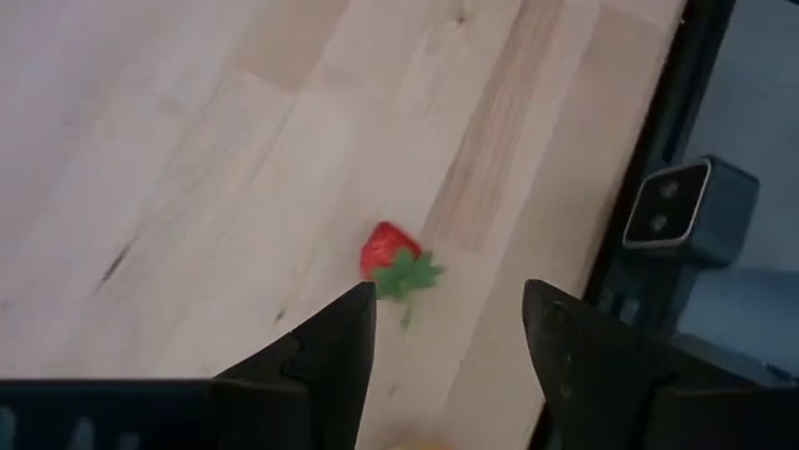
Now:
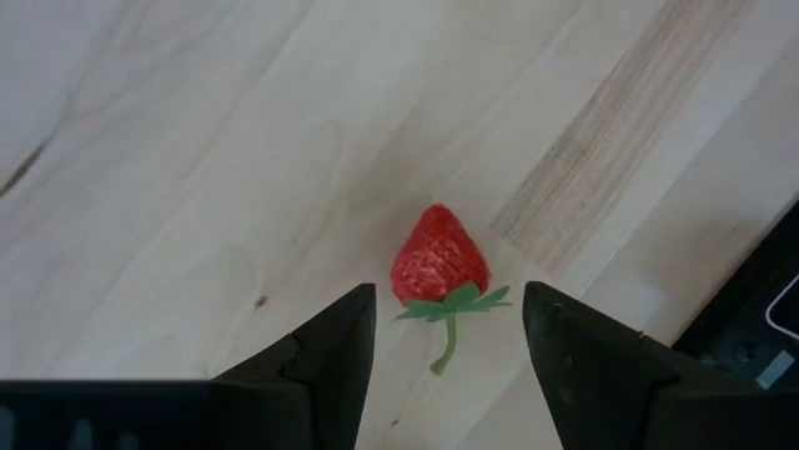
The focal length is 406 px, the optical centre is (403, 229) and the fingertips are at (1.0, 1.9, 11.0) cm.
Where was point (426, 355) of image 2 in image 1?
[397, 320]
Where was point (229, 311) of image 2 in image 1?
[257, 327]
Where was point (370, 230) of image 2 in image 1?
[344, 249]
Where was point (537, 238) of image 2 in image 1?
[457, 231]
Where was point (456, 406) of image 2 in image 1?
[427, 354]
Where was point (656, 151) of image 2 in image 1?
[515, 160]
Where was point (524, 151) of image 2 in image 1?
[430, 181]
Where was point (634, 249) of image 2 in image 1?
[525, 222]
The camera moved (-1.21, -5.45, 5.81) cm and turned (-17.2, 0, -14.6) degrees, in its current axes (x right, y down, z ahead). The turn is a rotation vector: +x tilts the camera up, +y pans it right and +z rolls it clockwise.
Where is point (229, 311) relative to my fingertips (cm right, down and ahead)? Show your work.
Match in image 1: (257, 327)
Lens distortion: small
Corrected for the turn = (257, 327) rotated by (17.2, 0, 14.6) degrees = (255, 165)
Disparity in y = 165 - 311 = -146 px
Pixels from centre = 165 - 229 = -64 px
Depth = (focal length * move down - pixels from centre * move ahead) / disparity = (406 * (-5.45) - (-64) * 5.81) / (-146) = (-2212.7 - (-371.84)) / (-146) = -1840.86 / (-146) = 12.6 cm
Right of the camera = (x - centre x) * depth / focal length = (229 - 403) * 12.6 / 406 = -5.4 cm
Down from the camera = (y - centre y) * depth / focal length = (311 - 229) * 12.6 / 406 = 2.5 cm
Offset = (right, down, depth) - fingertips = (-5.4, 2.5, 12.6) - (1.0, 1.9, 11.0) = (-6.4, 0.6, 1.6) cm
Would the fingertips close on that exact spot? no
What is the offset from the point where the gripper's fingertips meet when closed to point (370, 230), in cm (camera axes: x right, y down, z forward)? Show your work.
Match in image 1: (344, 249)
Lens distortion: small
Corrected for the turn = (344, 249) rotated by (17.2, 0, 14.6) degrees = (355, 110)
Disparity in y = 110 - 230 = -120 px
Pixels from centre = 110 - 229 = -119 px
Depth = (focal length * move down - pixels from centre * move ahead) / disparity = (406 * (-5.45) - (-119) * 5.81) / (-120) = (-2212.7 - (-691.39)) / (-120) = -1521.31 / (-120) = 12.7 cm
Right of the camera = (x - centre x) * depth / focal length = (370 - 403) * 12.7 / 406 = -1.0 cm
Down from the camera = (y - centre y) * depth / focal length = (230 - 229) * 12.7 / 406 = 0.0 cm
Offset = (right, down, depth) - fingertips = (-1.0, 0.0, 12.7) - (1.0, 1.9, 11.0) = (-2.0, -1.9, 1.7) cm
Would the fingertips close on that exact spot? no
